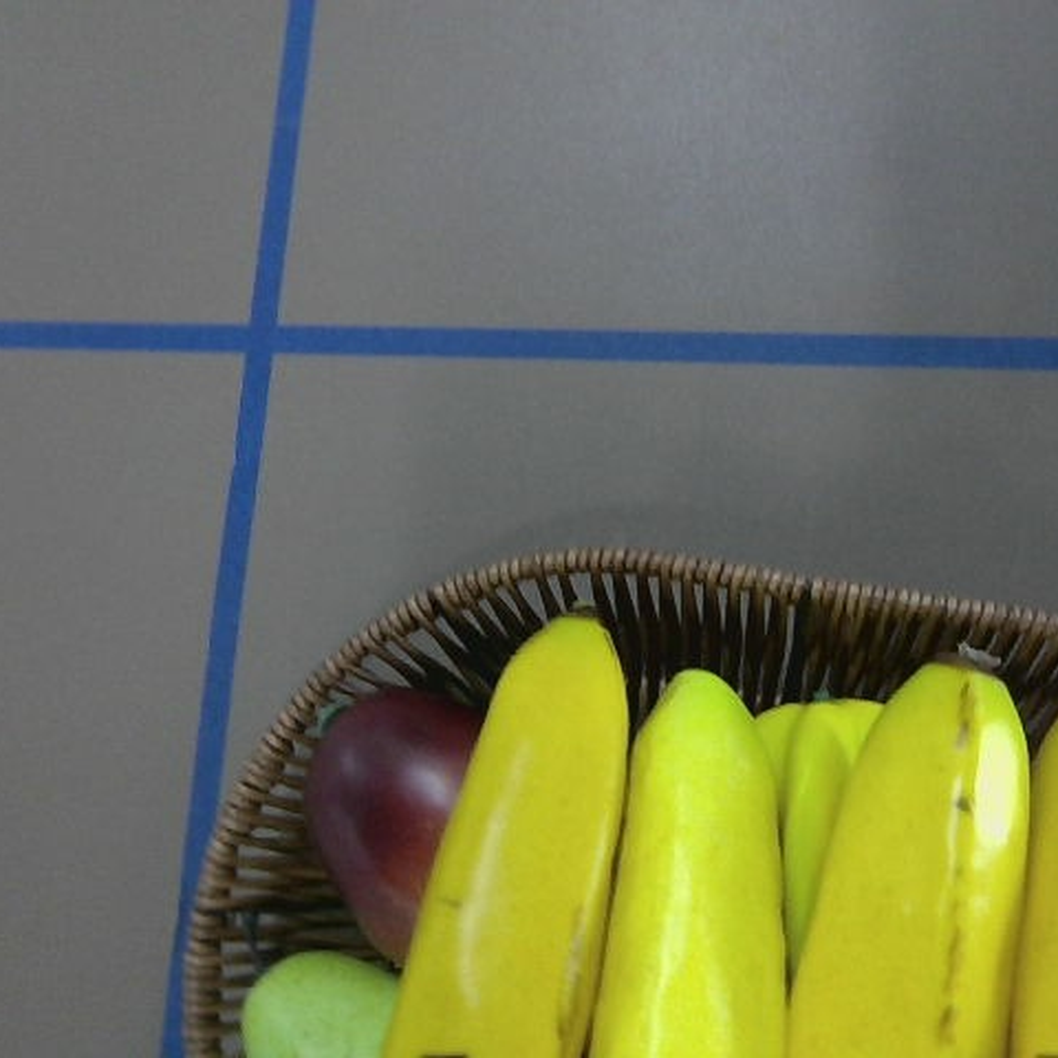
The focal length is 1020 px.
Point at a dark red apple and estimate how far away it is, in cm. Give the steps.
Location: (389, 761)
Edge pixels: (344, 900), (413, 688)
Size in the image = sqrt((413 - 344)^2 + (900 - 688)^2) = 223 px
Physical size ≈ 5.2 cm
Distance = focal length * physical size / size in the image = 1020 * 5.2 / 223 = 23.8 cm
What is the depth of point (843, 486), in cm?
29.9
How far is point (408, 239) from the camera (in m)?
0.33
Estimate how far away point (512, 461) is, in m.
0.32
